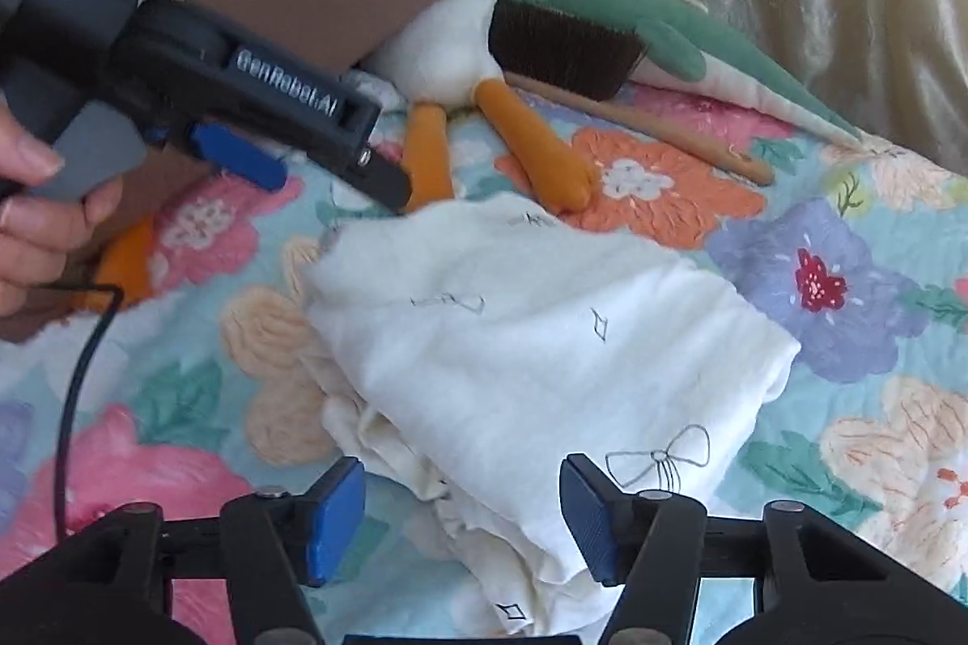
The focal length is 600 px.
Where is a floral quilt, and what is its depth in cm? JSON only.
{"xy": [944, 413], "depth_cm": 25.0}
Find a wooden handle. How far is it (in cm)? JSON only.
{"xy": [711, 150], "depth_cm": 43.4}
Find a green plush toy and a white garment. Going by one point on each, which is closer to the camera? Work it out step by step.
Green plush toy: pixel (693, 51), depth ≈ 44.6 cm
White garment: pixel (495, 339), depth ≈ 22.8 cm
Comparison: 22.8 < 44.6
Closer to the camera: white garment
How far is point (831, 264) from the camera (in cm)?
34.5
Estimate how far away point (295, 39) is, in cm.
39.6
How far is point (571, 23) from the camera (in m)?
0.48
